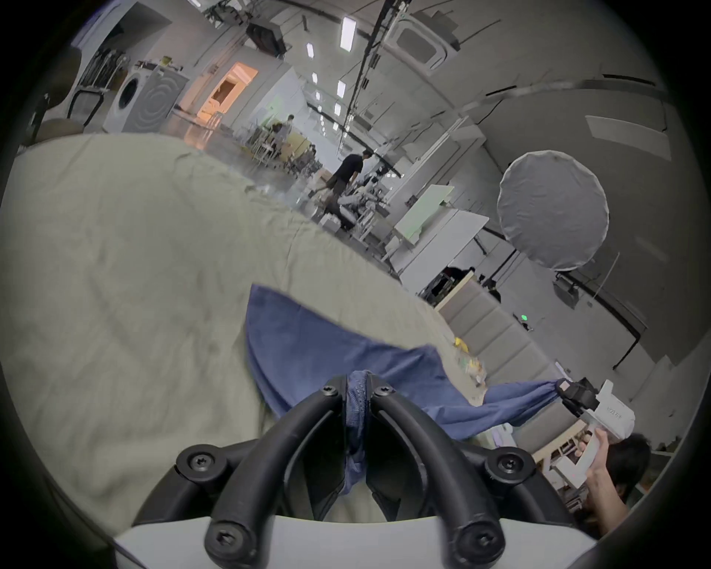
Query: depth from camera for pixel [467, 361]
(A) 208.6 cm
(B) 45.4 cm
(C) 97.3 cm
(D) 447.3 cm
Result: (C)
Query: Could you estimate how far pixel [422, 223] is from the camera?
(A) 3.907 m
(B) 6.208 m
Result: (A)
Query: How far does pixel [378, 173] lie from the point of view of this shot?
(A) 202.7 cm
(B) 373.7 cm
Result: (B)
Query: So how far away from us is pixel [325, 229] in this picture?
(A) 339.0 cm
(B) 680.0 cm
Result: (A)
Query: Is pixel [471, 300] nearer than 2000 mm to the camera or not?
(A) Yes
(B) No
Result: (A)
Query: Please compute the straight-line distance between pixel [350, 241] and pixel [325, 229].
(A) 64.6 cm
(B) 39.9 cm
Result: (A)
